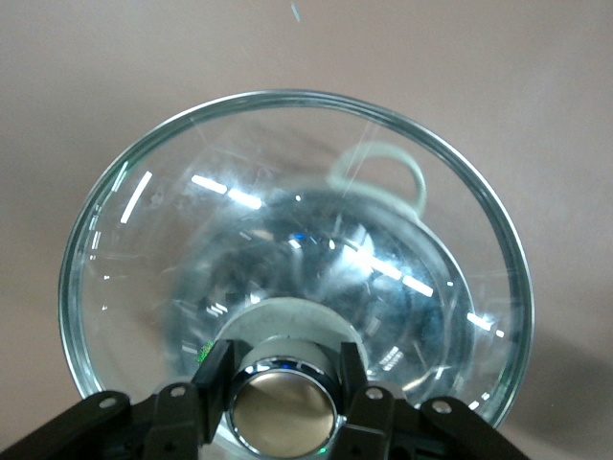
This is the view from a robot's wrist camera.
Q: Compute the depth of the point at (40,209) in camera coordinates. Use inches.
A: 15.4
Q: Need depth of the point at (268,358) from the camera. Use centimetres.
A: 13.7
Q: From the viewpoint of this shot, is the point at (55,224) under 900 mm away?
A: Yes
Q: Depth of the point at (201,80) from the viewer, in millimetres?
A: 366
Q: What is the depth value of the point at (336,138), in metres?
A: 0.347
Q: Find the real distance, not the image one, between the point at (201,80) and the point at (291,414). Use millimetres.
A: 333
